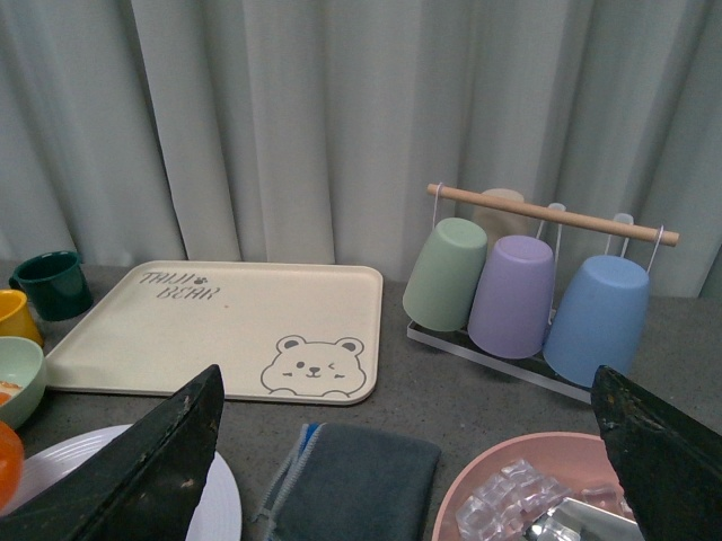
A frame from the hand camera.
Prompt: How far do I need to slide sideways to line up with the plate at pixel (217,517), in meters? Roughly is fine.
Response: Roughly 0.12 m left for the plate at pixel (217,517).

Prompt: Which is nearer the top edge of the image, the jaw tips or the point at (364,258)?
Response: The point at (364,258) is closer to the top edge than the jaw tips.

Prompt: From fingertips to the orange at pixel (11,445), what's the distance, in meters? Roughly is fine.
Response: Close to 0.40 m.

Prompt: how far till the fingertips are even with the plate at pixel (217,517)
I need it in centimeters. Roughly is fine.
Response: Around 13 cm forward.

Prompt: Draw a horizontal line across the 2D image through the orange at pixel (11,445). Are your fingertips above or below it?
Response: In the 2D image, the fingertips are above the orange at pixel (11,445).

